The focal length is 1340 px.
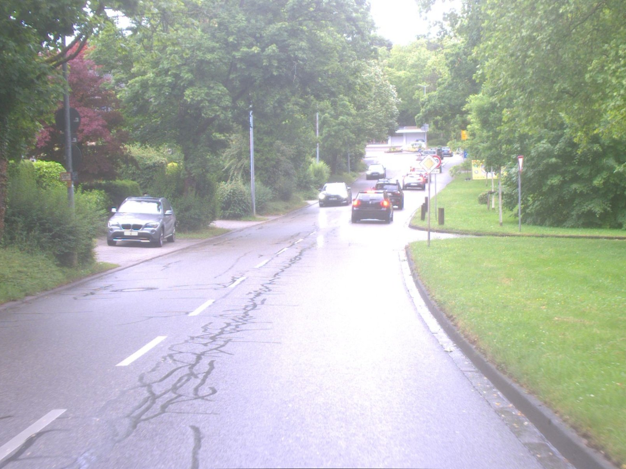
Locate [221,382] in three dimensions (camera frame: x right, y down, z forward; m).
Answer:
(-0.83, 1.33, 12.09)

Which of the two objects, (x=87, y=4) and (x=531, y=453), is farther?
(x=87, y=4)

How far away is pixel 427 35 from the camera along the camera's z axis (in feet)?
139

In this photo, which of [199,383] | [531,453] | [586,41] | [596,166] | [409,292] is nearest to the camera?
[531,453]

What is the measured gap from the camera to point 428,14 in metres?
42.8

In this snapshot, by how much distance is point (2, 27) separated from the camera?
17.1 metres

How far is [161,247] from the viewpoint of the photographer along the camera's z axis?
4315 cm

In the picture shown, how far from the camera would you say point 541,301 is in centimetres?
1988

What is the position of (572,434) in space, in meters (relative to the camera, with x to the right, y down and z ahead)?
(1.69, 1.30, 8.74)

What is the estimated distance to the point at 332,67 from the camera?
163 ft

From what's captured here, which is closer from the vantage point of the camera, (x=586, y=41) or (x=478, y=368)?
(x=478, y=368)

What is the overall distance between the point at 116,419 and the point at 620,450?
395cm

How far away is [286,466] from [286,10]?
42581 millimetres

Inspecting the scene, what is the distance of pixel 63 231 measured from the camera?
93.7ft

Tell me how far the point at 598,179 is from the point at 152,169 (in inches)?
739

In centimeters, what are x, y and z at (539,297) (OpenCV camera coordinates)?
(347, 96, 2058)

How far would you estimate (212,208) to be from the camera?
51039 millimetres

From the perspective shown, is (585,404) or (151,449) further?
(585,404)

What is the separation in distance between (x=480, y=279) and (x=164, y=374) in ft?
43.2

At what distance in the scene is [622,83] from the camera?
3485cm

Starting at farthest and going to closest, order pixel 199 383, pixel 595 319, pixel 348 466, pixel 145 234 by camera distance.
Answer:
pixel 145 234
pixel 595 319
pixel 199 383
pixel 348 466

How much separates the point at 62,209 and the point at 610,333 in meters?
16.8

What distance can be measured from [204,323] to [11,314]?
476cm
